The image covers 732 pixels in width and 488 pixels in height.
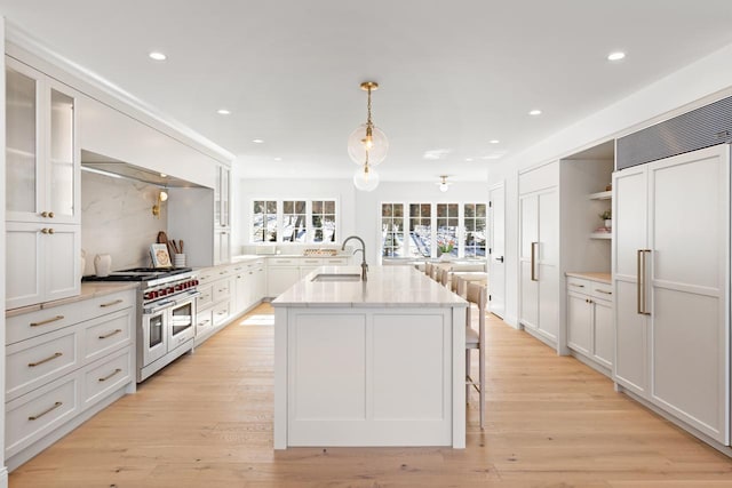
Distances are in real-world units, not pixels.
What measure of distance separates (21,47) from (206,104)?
4.76ft

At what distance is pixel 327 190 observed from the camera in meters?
8.60

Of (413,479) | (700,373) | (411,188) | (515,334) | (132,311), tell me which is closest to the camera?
(413,479)

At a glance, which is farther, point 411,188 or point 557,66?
point 411,188

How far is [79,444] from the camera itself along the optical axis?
2578 millimetres

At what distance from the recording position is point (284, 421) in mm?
2477

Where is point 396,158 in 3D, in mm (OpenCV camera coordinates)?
(447, -1264, 6328)

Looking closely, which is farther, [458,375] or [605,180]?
[605,180]

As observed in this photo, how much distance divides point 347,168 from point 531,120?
12.3 ft

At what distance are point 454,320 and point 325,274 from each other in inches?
80.7

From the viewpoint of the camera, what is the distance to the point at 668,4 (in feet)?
6.92

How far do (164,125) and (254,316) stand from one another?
329cm

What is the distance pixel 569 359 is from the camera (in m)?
4.34

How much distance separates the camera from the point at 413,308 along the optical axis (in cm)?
247

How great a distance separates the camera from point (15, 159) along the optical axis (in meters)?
2.41

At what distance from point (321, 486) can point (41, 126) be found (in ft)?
8.50

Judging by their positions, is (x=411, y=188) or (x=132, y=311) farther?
(x=411, y=188)

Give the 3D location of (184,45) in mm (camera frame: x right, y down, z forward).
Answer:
(-1085, -1191, 2570)

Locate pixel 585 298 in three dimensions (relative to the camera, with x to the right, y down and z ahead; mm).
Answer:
(2089, 524, 4098)

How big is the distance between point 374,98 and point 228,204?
3.29 metres

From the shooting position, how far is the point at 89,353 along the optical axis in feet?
9.42

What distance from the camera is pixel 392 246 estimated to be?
9070 millimetres

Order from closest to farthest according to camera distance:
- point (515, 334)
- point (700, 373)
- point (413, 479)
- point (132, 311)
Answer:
point (413, 479) < point (700, 373) < point (132, 311) < point (515, 334)
